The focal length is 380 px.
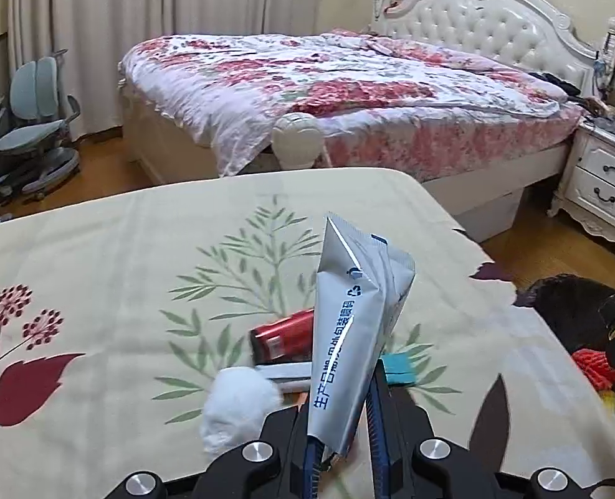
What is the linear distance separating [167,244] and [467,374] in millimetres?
267

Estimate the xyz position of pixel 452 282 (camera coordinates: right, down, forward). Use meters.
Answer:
(0.120, 0.026, 0.301)

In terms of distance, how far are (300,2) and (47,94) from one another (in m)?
2.14

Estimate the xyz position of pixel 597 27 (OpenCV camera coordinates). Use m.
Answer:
(1.588, -1.346, 1.433)

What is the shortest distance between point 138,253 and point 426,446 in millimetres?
308

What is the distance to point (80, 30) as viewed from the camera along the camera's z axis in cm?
196.4

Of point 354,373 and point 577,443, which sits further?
point 577,443

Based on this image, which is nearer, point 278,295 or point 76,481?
point 76,481

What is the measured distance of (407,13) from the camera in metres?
2.43

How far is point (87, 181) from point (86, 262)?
2.02 metres

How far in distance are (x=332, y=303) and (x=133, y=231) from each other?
0.985 feet

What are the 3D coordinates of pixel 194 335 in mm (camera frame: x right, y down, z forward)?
(-77, 56, 243)

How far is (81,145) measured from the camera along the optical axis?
7.981ft

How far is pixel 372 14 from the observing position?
273.1 cm

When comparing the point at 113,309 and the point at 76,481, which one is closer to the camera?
the point at 76,481

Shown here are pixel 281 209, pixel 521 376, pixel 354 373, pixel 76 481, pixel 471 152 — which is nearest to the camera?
pixel 354 373

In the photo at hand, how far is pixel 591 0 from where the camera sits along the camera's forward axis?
1386 millimetres

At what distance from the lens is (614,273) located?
1.36m

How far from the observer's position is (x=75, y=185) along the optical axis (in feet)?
6.32

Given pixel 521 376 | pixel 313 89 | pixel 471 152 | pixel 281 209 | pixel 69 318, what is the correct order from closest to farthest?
pixel 521 376 < pixel 69 318 < pixel 281 209 < pixel 313 89 < pixel 471 152

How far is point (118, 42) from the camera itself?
2.19 m

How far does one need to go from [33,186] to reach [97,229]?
6.668ft

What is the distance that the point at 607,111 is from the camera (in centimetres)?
143.3
